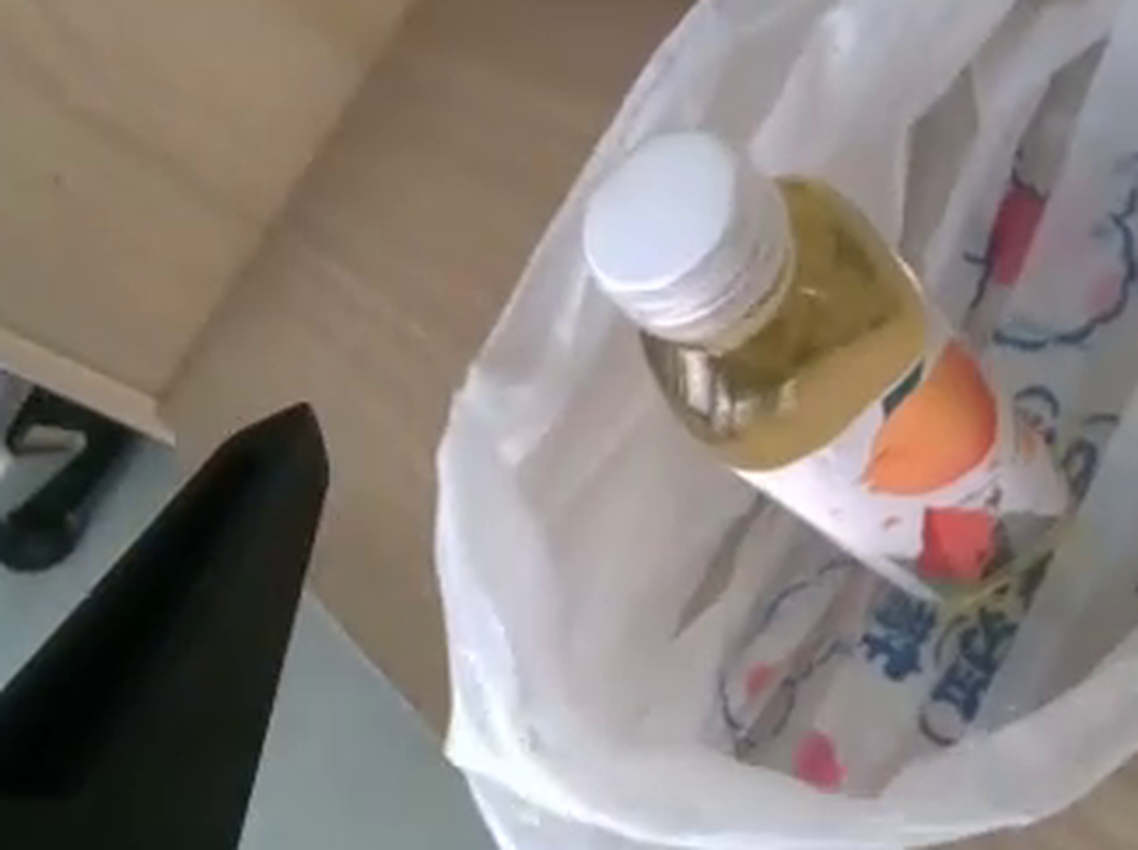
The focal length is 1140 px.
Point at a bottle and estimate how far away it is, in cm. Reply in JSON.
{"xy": [824, 379], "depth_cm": 24.0}
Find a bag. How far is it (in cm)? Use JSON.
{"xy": [1066, 57], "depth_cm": 39.1}
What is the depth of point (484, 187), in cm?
57.4
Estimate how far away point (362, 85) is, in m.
0.67
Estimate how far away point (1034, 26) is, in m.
0.40
